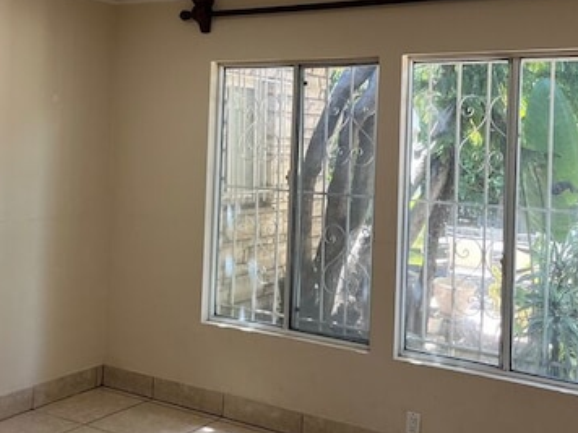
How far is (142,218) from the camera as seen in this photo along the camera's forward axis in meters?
4.55

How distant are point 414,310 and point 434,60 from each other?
4.01 feet

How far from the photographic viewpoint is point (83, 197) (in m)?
4.48

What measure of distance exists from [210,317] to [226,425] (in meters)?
0.59

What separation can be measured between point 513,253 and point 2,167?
2.59m

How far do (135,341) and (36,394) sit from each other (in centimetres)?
64

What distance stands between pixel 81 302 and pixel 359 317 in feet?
5.53

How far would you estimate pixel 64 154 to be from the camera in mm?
4317

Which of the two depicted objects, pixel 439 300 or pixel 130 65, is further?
pixel 130 65

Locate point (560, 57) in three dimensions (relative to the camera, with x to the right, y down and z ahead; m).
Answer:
(1.20, -0.70, 3.39)

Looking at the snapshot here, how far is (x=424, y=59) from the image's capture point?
368 cm

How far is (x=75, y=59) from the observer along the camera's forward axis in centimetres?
432

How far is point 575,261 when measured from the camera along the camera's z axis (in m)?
3.44

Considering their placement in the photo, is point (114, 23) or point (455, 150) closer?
point (455, 150)

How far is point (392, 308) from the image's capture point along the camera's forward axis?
12.4 feet

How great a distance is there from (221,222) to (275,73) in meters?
0.91

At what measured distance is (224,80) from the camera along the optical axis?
434 centimetres

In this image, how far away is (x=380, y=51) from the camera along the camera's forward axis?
3734 mm

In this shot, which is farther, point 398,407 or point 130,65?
point 130,65

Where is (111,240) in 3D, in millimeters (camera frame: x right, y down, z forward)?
(-1095, 149, 4672)

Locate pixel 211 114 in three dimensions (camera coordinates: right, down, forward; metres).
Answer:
(-0.44, -0.58, 4.29)
